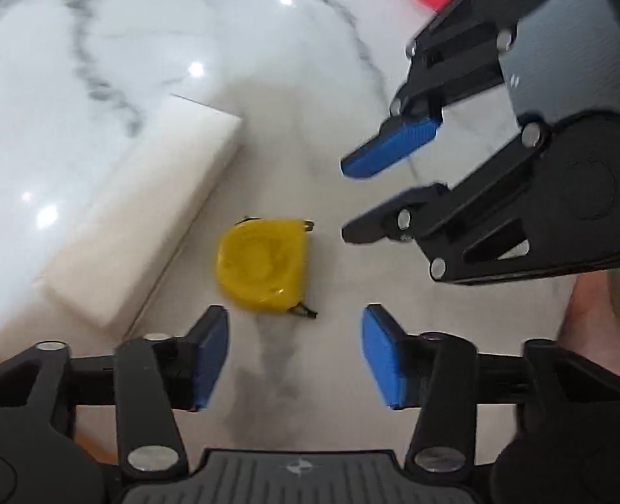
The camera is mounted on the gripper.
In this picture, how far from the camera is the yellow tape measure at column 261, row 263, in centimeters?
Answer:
Approximately 23.8 cm.
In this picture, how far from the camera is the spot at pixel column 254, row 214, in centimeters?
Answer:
Approximately 26.5 cm.
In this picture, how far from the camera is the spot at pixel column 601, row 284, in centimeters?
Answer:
Approximately 27.6 cm.
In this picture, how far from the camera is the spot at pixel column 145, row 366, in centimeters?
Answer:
Approximately 9.1 cm.
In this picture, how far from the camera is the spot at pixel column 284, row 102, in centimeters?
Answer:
Approximately 30.1 cm.
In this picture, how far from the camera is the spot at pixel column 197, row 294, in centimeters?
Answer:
Approximately 24.3 cm.
